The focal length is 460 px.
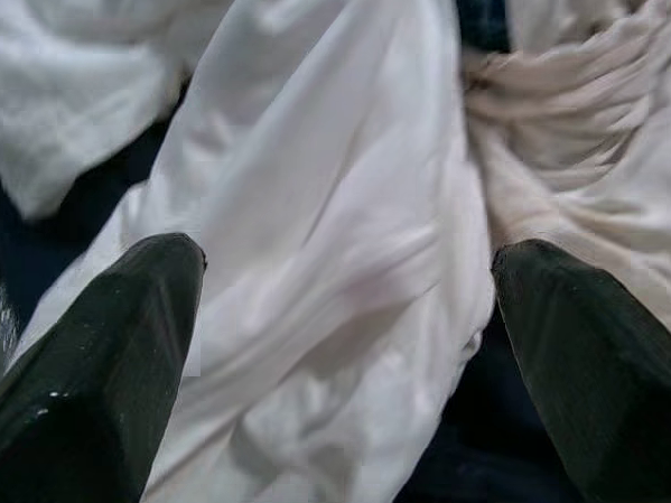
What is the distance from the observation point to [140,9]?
167 millimetres

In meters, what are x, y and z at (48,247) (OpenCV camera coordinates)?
(-0.127, -0.002, 0.205)

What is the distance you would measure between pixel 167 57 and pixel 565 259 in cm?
16.7

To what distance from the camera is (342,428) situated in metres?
0.165

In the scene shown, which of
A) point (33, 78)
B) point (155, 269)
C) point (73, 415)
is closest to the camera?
point (73, 415)

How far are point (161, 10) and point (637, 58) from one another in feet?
0.613

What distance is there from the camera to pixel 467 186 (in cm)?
18.9

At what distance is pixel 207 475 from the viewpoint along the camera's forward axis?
0.165 metres

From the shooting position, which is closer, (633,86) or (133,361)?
(133,361)

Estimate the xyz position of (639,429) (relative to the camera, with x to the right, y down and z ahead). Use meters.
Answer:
(0.041, 0.024, 0.062)

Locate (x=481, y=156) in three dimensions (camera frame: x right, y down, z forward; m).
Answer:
(0.065, -0.042, 0.203)

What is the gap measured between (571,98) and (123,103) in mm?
182

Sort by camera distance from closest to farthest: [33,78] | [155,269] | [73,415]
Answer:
[73,415] → [155,269] → [33,78]

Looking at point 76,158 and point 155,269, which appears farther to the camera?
point 76,158

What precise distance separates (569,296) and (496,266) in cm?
3.4

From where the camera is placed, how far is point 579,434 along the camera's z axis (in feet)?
0.244

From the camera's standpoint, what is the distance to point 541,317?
0.275 feet

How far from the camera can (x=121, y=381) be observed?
64 millimetres

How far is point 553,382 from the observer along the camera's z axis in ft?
0.264

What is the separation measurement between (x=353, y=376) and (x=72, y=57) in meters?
0.165

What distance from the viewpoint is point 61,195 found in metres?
0.190
